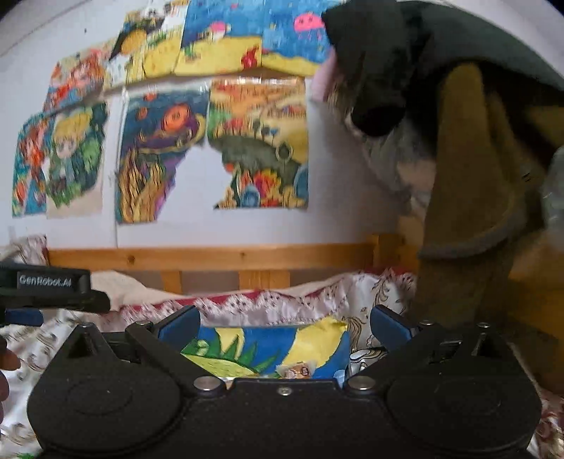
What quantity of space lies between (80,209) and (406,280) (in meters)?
0.853

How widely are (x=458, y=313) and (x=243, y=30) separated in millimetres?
847

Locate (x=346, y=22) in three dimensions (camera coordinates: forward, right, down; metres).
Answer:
(0.286, 0.093, -0.336)

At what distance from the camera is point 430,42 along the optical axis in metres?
0.229

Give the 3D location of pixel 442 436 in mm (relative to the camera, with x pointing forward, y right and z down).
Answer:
(34, 30, 37)

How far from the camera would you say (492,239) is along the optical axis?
7.48 inches

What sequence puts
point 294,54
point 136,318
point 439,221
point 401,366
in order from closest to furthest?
1. point 401,366
2. point 439,221
3. point 136,318
4. point 294,54

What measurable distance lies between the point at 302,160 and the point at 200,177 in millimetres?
263

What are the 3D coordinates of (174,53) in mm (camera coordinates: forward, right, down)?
(570, -322, -556)

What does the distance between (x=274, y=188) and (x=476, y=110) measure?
0.509 m

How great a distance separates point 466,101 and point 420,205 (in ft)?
0.711

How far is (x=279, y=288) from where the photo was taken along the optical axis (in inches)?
23.88

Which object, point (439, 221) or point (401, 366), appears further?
point (439, 221)

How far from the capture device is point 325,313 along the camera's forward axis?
1.642ft

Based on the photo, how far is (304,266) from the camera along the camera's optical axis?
609mm

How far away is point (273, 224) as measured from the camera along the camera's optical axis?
0.662 metres

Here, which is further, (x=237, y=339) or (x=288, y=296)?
(x=288, y=296)

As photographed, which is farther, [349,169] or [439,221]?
[349,169]

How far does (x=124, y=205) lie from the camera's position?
24.40 inches

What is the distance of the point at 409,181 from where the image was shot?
0.398 m

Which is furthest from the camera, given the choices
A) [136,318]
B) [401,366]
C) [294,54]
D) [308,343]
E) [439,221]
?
[294,54]

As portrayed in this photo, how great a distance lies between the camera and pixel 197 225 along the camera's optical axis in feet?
2.119

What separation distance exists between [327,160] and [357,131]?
151 mm
